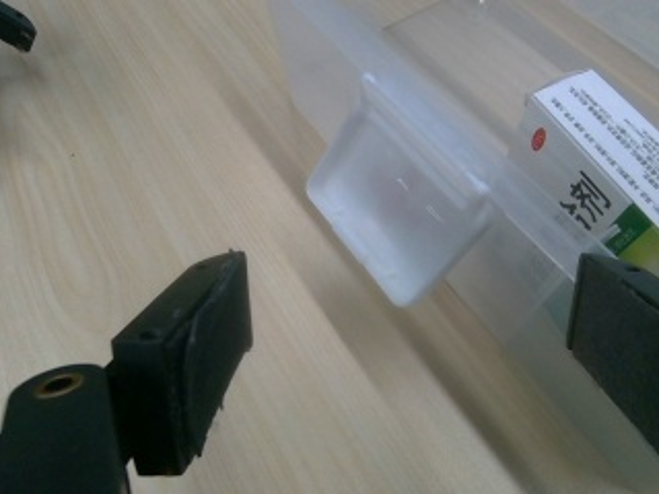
- depth order the spot at pixel <637, 414> vs the spot at pixel <610, 38> - farther: spot at pixel <610, 38>
- depth order the spot at pixel <414, 124> vs the spot at pixel <456, 326> - farther: spot at pixel <456, 326>
- depth order the spot at pixel <530, 243> vs the spot at pixel <153, 225> - farther: spot at pixel <153, 225>
- the spot at pixel <289, 427> camera depth (metres): 0.20
